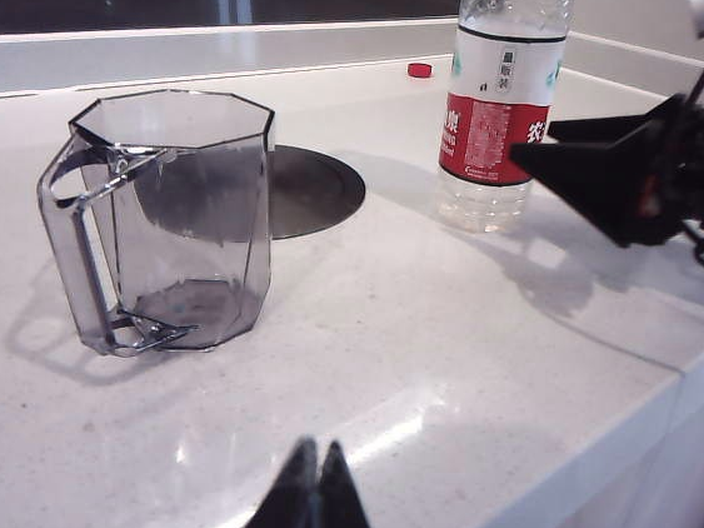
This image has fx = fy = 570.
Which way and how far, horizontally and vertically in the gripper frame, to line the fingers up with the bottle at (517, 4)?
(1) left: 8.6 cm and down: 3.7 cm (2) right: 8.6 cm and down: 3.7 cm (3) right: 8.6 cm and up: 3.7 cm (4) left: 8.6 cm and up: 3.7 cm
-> (3)
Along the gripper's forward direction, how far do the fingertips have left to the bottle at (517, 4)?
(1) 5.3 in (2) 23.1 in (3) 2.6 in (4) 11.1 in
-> (4)
